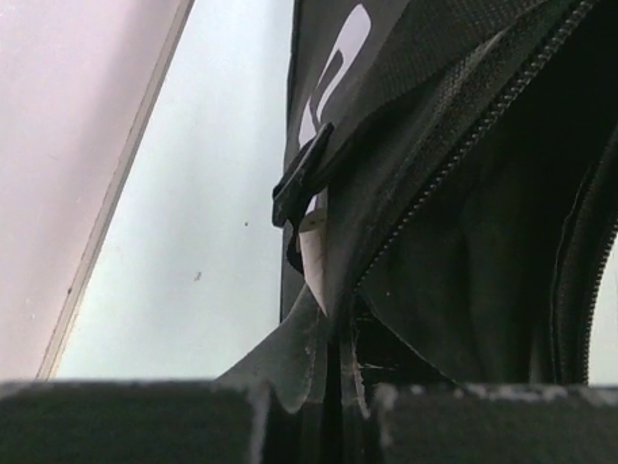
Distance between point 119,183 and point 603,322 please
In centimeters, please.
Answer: 45.0cm
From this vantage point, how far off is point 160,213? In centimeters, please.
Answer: 50.0cm
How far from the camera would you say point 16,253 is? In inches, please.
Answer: 18.8in
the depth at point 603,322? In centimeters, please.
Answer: 37.6cm
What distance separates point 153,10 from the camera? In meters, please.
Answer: 0.559m
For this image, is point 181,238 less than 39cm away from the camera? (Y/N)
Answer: N
